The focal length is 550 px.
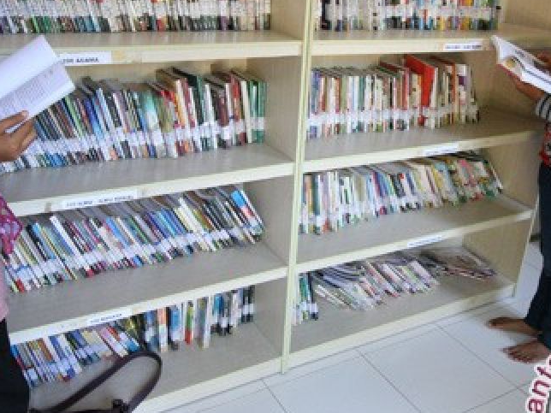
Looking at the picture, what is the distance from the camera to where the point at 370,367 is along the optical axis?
8.20 ft

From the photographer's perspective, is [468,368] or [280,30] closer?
[280,30]

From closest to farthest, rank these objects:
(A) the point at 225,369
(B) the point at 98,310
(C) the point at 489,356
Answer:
(B) the point at 98,310 < (A) the point at 225,369 < (C) the point at 489,356

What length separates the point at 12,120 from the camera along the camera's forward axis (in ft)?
3.76

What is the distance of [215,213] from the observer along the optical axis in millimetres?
2164

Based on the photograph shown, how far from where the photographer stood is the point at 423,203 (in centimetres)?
276

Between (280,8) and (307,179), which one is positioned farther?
(307,179)

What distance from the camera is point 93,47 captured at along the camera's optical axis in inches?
57.3

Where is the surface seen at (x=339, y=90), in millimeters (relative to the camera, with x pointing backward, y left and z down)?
(-2266, -252, -475)

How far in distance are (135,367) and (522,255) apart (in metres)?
2.01

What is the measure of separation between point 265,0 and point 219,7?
175 mm

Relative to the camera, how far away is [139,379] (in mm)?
2144

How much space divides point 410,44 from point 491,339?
4.89 feet

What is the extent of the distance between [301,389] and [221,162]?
1023 millimetres

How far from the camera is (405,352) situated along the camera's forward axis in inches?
103

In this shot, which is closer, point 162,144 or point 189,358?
point 162,144

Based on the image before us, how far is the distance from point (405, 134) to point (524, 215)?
0.82 meters

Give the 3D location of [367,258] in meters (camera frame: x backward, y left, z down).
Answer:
(-2.93, -0.46, 0.26)

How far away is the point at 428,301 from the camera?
9.40ft

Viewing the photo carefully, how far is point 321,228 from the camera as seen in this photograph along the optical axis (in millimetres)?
2462

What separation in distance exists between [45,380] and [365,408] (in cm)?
125

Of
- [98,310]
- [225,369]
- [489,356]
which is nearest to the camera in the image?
[98,310]

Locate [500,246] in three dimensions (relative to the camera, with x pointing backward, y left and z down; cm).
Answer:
(-310, -117, 20)
